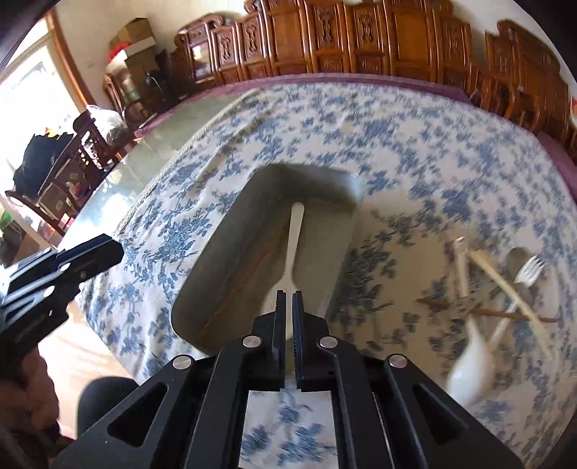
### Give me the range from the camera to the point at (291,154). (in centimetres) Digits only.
34.3

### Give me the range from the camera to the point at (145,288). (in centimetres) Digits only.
25.5

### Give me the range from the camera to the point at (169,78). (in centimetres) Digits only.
127.2

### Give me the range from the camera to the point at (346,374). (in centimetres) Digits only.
6.1

